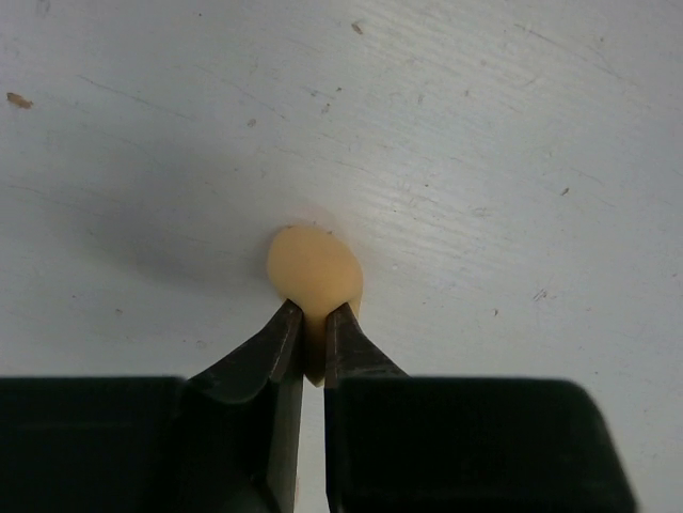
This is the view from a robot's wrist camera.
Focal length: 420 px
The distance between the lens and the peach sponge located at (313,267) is 137 millimeters.
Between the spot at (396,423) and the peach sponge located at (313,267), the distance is 106 millimeters.
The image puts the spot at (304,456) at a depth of 210 millimeters.
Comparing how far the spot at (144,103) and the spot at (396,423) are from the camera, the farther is the spot at (144,103).
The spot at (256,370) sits 83 millimeters from the camera.
